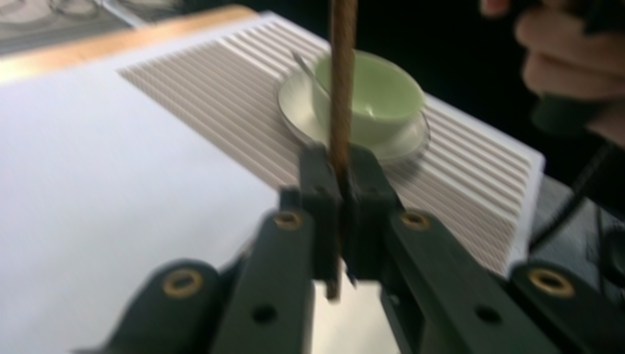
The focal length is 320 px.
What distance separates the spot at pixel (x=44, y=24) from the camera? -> About 59.6 inches
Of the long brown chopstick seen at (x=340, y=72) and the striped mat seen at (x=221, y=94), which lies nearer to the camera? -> The long brown chopstick
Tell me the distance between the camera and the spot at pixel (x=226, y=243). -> About 9.9 inches
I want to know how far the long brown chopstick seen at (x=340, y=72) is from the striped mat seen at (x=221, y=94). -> About 12.7 inches
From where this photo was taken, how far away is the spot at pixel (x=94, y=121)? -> About 12.1 inches
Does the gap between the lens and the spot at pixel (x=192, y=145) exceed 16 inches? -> Nope
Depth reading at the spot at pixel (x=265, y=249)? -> About 2.6 inches
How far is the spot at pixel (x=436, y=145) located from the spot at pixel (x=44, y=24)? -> About 76.1 inches
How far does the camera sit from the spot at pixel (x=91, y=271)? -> About 8.5 inches
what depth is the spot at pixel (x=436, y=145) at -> About 16.0 inches
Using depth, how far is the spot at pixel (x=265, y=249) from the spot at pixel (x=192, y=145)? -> About 10.9 inches
